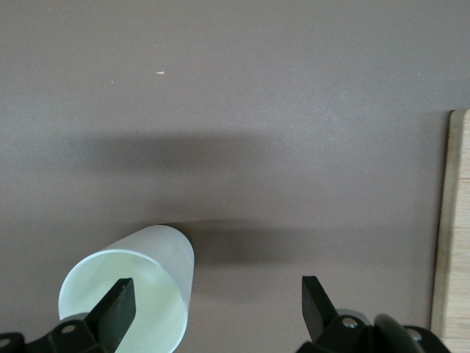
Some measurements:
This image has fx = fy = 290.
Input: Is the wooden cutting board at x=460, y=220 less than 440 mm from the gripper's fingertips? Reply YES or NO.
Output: YES
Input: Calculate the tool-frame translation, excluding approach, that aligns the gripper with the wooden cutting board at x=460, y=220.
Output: right 182 mm / up 21 mm
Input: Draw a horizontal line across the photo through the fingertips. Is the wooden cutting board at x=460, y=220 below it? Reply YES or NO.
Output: NO
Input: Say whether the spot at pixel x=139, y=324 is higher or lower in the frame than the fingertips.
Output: lower
